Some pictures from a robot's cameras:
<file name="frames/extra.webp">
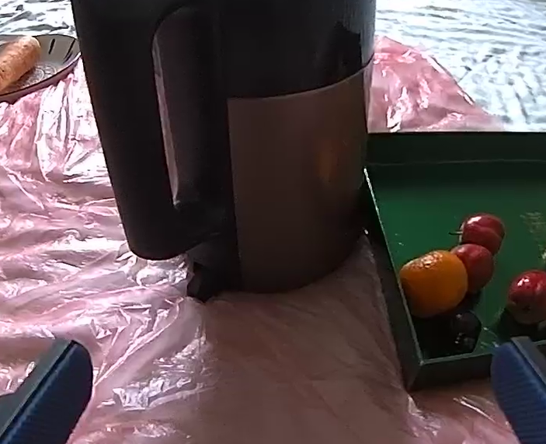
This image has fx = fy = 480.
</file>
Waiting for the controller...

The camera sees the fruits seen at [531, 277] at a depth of 28.0 centimeters.
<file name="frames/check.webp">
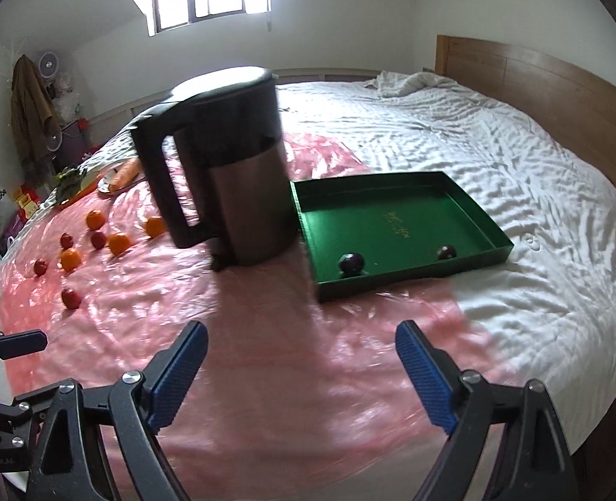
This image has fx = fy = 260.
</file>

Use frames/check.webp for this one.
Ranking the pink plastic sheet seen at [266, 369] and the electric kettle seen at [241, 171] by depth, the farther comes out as the electric kettle.
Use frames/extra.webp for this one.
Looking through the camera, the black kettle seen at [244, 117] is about 23.3 centimeters away.
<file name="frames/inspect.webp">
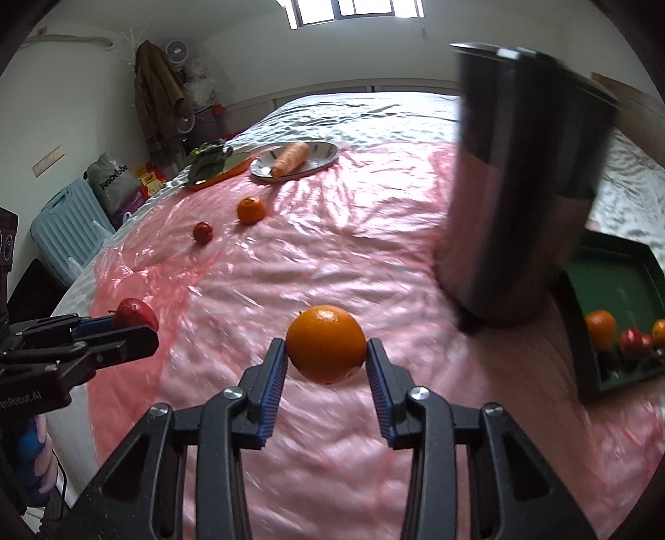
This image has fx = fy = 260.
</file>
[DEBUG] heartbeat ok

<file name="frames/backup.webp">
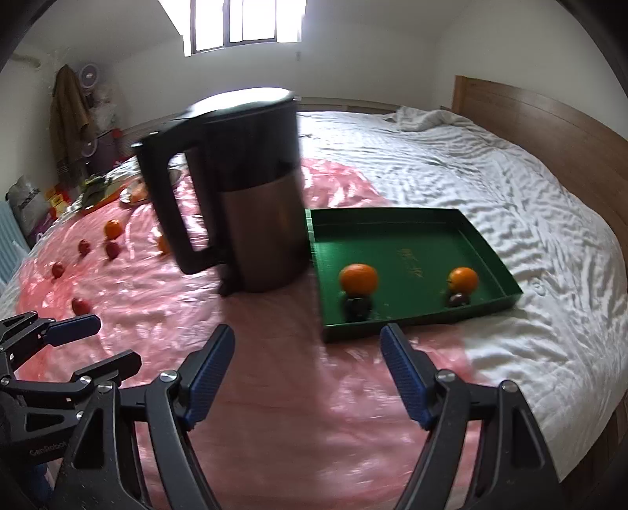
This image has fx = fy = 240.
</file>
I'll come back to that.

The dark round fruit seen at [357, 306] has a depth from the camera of 25.9 centimeters.
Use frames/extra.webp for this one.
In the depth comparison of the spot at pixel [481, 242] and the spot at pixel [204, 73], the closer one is the spot at pixel [204, 73].
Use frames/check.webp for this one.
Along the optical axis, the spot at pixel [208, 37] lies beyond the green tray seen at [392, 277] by 107.8 centimeters.
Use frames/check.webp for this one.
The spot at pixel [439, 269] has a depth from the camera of 28.5 centimeters.
